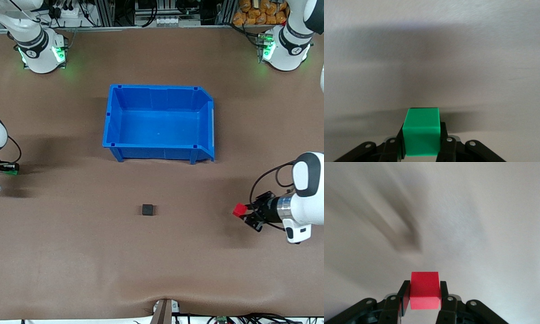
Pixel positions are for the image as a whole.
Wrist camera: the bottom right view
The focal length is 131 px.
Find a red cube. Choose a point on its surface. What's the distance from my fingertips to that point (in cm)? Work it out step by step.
Where the fingertips would meet: pixel (424, 293), depth ~ 16.4 cm
Red cube: pixel (424, 290), depth ~ 14.7 cm
Forward = object depth - fingertip depth = 14.7 - 16.4 = -1.7 cm
Right of the fingertips ~ 0.1 cm
Down from the fingertips ~ -1.1 cm
Total distance = sqrt(forward**2 + right**2 + down**2) = sqrt((-1.7)**2 + 0.1**2 + (-1.1)**2) = 2.0 cm
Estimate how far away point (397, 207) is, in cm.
17.0
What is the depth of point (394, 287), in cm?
26.2
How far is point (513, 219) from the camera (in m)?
0.20
